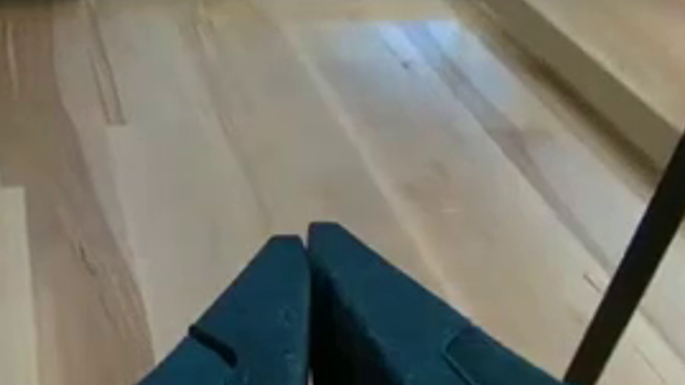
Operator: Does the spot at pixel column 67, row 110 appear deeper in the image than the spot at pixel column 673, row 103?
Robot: Yes
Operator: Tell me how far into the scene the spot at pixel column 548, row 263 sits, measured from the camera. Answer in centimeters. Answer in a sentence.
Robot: The spot at pixel column 548, row 263 is at a depth of 41.8 centimetres.
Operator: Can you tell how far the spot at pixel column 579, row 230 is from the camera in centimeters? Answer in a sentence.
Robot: Relative to the camera, the spot at pixel column 579, row 230 sits at a depth of 44.4 centimetres.
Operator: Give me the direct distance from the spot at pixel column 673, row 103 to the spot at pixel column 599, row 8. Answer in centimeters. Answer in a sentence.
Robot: The distance separating the spot at pixel column 673, row 103 and the spot at pixel column 599, row 8 is roughly 6.1 centimetres.
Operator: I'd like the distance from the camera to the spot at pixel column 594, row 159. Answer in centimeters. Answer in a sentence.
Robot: The spot at pixel column 594, row 159 has a depth from the camera of 50.6 centimetres.
